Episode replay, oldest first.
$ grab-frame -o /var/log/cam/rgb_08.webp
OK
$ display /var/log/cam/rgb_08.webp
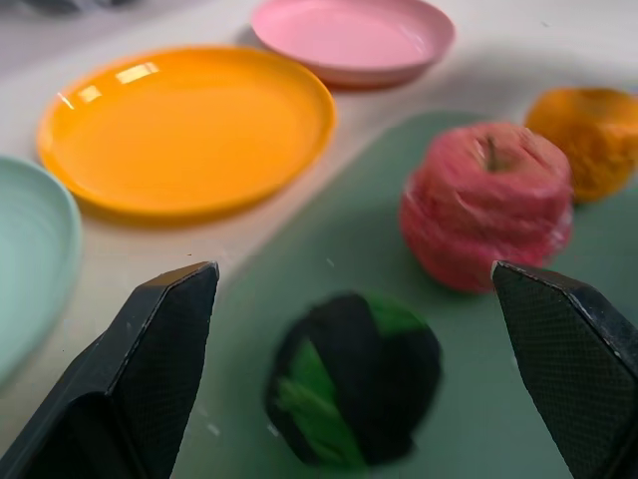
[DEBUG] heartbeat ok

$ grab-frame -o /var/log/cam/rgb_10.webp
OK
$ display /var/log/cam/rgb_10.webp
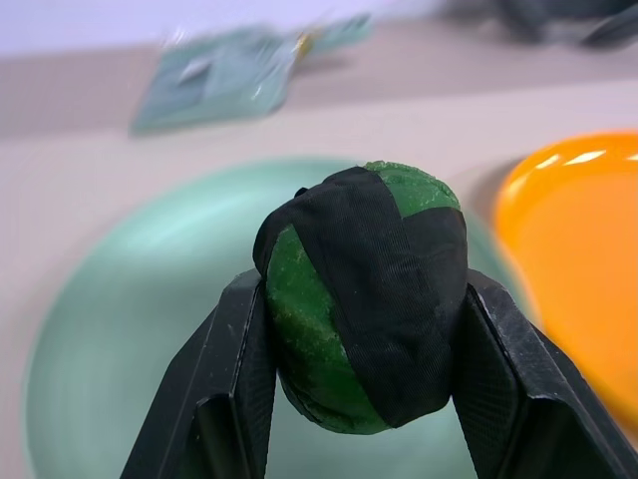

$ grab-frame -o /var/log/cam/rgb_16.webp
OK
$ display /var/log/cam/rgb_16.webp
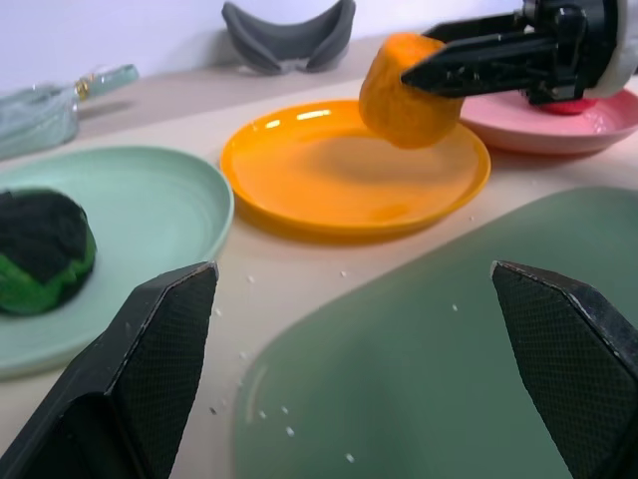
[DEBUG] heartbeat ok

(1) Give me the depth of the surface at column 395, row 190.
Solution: 279 mm
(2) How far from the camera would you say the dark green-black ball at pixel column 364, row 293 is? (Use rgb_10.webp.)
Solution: 70 mm
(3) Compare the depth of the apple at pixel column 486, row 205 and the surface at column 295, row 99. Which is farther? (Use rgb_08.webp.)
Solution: The surface at column 295, row 99
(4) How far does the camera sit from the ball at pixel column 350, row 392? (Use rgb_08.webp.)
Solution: 113 mm
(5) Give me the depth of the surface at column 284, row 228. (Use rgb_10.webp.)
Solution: 79 mm
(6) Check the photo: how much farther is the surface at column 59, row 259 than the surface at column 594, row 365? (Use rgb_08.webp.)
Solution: 136 mm
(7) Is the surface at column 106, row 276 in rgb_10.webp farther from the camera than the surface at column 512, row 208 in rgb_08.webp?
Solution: Yep
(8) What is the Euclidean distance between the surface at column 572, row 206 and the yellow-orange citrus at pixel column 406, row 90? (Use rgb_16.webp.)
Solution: 135 mm
